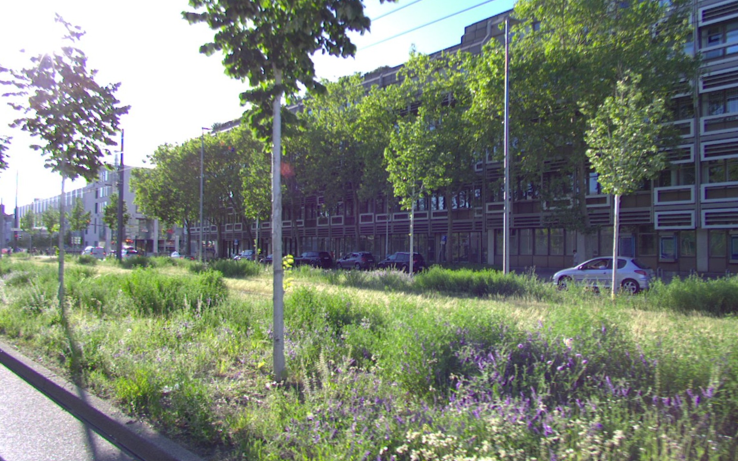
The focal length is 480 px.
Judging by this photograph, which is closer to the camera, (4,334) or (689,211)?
(4,334)

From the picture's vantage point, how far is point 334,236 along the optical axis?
185ft

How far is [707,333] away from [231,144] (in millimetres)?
53217

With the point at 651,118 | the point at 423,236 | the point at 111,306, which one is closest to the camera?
the point at 111,306

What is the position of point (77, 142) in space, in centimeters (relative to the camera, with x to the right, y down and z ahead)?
(-624, -184, 1049)

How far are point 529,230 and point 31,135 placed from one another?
3403cm

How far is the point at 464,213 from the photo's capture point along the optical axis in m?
45.0

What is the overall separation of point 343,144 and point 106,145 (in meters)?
34.9

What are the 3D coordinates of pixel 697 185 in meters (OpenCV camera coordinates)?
(19.98, -2.66, 28.64)

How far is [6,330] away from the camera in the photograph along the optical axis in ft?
25.4

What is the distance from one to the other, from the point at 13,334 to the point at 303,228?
175 feet

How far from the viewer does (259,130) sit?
495 centimetres

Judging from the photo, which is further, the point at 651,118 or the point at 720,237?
the point at 720,237

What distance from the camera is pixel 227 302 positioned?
8.75 meters

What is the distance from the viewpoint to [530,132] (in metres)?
23.9

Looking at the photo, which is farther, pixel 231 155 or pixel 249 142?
pixel 231 155

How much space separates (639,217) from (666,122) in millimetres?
22310

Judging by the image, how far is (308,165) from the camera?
44.3 meters

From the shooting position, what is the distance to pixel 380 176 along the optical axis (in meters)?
35.0

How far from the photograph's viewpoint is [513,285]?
42.5ft

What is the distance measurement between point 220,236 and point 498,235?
137ft

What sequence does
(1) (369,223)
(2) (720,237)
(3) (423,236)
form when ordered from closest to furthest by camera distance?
(2) (720,237) → (3) (423,236) → (1) (369,223)

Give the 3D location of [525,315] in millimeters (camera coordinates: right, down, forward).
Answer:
(2896, 1526, 8768)
